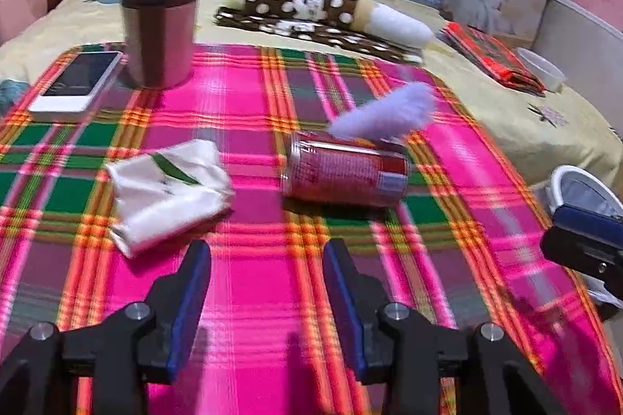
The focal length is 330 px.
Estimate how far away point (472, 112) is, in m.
0.57
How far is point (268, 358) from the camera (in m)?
0.15
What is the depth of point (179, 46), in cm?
32.1
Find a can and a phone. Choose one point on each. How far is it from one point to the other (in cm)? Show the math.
Can: at (328, 168), depth ≈ 21.6 cm
Phone: at (82, 78), depth ≈ 32.2 cm
Difference across the image ≈ 26.3 cm
Depth difference = 32.2 - 21.6 = 10.6 cm
Straight-line distance = √(difference across the image² + depth difference²) = √(26.3² + 10.6²) = 28.4 cm
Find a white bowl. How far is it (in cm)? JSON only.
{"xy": [543, 69], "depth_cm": 93.0}
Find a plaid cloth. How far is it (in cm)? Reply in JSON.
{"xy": [480, 47], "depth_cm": 82.9}
